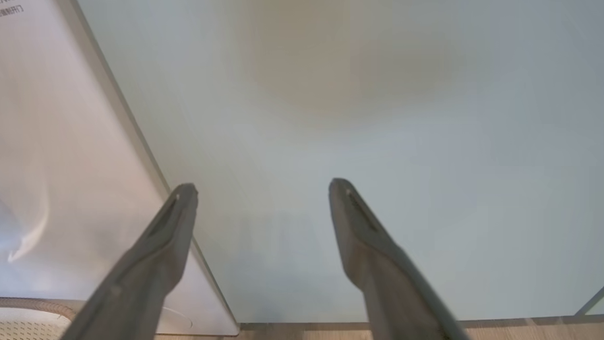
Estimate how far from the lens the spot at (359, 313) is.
42.0 cm
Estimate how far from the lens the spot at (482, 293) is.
38.1 cm
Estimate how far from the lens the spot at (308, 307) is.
40.4 cm
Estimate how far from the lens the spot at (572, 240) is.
31.1 cm
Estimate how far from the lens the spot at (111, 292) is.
6.4 cm
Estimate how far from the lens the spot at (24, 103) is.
18.8 cm
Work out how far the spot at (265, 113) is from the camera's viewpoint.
20.6 cm
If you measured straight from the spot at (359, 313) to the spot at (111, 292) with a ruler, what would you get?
40.2 cm
